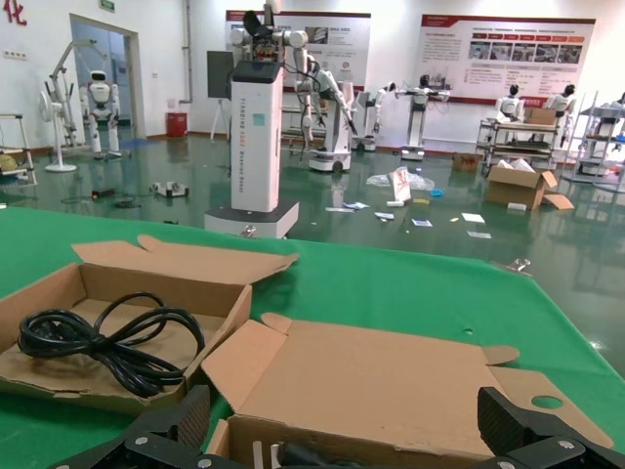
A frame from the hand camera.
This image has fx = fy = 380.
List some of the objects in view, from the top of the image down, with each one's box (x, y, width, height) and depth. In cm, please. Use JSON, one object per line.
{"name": "white humanoid robot", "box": [204, 2, 104, 235], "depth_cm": 269.6}
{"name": "wall poster board", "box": [226, 11, 145, 79], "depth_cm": 616.1}
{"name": "wall poster board", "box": [417, 15, 179, 92], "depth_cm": 593.5}
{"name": "white humanoid robot", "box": [296, 56, 60, 116], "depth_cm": 503.5}
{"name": "white humanoid robot", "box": [80, 70, 41, 88], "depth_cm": 542.1}
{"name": "white humanoid robot", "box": [396, 75, 54, 86], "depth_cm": 615.8}
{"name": "white mobile robot", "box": [353, 82, 43, 69], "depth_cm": 627.6}
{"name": "white humanoid robot", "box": [487, 84, 37, 60], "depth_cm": 522.3}
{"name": "white humanoid robot", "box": [544, 84, 32, 63], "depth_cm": 503.9}
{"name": "white standing fan", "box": [39, 91, 38, 81], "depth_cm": 498.0}
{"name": "red box", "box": [166, 112, 22, 25], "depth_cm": 693.7}
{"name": "open cardboard box", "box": [486, 166, 88, 44], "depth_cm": 430.5}
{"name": "clear plastic bag", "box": [366, 173, 69, 18], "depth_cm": 473.2}
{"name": "open cardboard box", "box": [0, 235, 297, 179], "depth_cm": 50.0}
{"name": "coiled black cable", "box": [18, 292, 186, 106], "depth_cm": 40.0}
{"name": "open cardboard box", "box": [202, 314, 409, 154], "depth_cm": 34.7}

